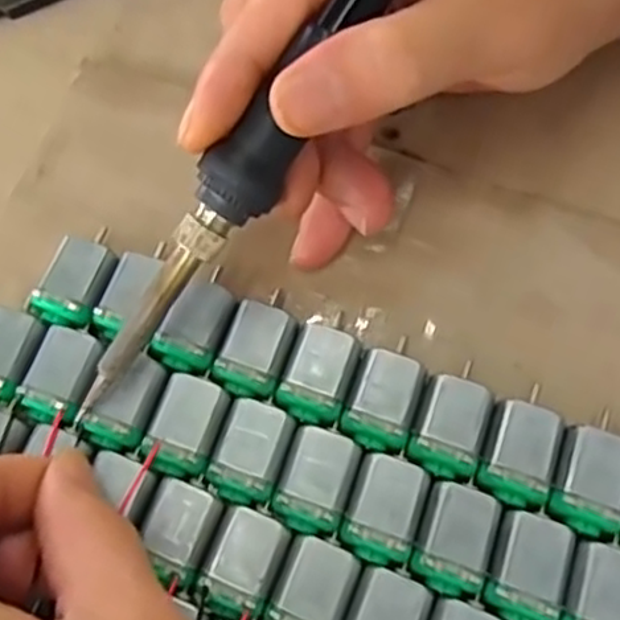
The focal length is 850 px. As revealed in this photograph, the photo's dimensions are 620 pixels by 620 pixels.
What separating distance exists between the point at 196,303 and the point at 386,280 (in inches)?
2.37

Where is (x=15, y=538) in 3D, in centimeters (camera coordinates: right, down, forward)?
(-7.2, 5.6, 20.8)

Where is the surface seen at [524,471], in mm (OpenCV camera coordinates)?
(56, 42, 229)

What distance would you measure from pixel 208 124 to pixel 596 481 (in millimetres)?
136

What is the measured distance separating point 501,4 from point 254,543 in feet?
0.484

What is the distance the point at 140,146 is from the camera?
0.914 ft

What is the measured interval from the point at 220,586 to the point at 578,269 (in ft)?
0.465

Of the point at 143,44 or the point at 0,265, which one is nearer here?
the point at 0,265

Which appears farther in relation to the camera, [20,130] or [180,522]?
[20,130]

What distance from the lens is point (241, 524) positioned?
0.739ft

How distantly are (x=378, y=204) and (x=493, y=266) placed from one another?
0.166 ft

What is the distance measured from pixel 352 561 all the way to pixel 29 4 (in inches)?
8.68

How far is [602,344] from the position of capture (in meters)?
0.257

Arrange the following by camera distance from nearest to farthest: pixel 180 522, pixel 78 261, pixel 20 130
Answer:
pixel 180 522
pixel 78 261
pixel 20 130

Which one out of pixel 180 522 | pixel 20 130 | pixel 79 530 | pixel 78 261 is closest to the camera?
pixel 79 530

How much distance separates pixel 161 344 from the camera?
242mm

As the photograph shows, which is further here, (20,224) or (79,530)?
(20,224)

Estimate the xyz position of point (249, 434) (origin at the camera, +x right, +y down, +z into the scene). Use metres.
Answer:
(-0.017, 0.034, 0.234)

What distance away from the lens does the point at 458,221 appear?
0.272 m

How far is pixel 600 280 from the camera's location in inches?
10.43

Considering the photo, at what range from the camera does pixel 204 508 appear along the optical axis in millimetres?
227

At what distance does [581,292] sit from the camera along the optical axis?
264mm

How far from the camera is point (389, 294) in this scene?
0.264 m
